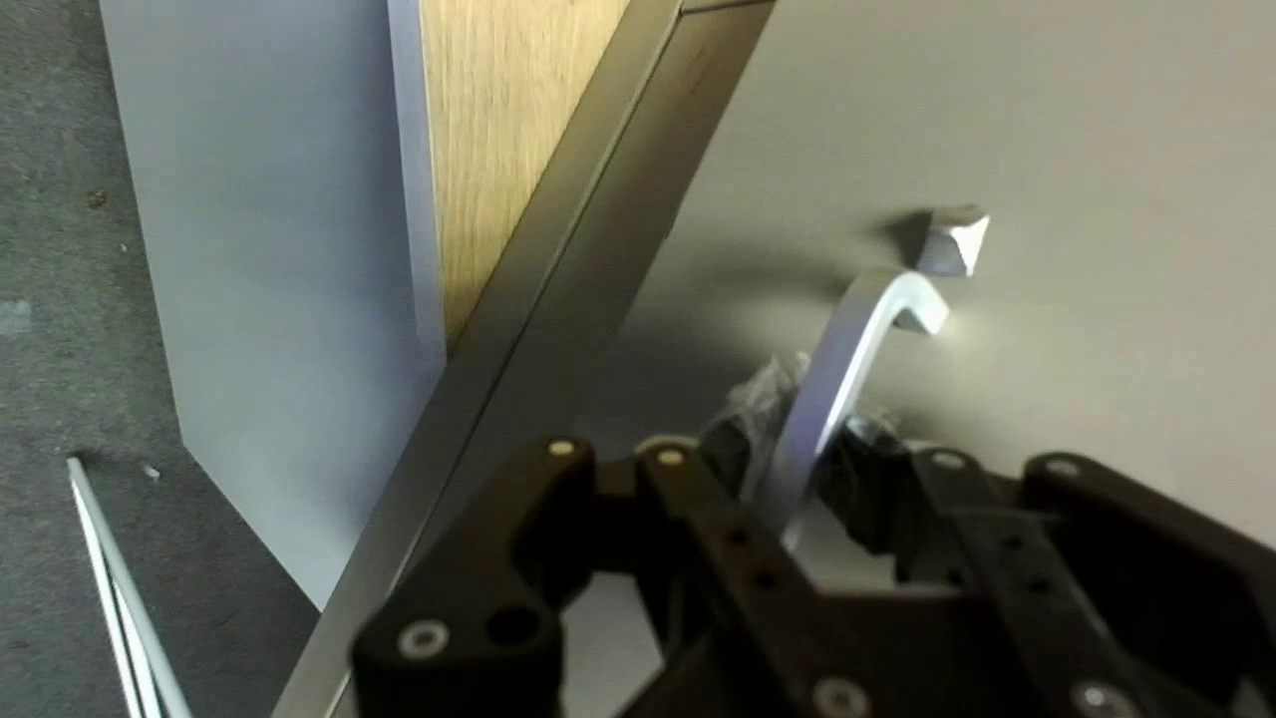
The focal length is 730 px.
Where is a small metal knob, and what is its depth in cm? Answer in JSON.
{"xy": [953, 242], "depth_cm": 18.0}
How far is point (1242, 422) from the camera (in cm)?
13.7
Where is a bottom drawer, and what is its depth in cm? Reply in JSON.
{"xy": [1057, 250], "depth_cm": 17.2}
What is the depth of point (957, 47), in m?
0.22
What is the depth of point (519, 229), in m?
0.35
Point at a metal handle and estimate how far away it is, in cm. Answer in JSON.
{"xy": [857, 329], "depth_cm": 14.7}
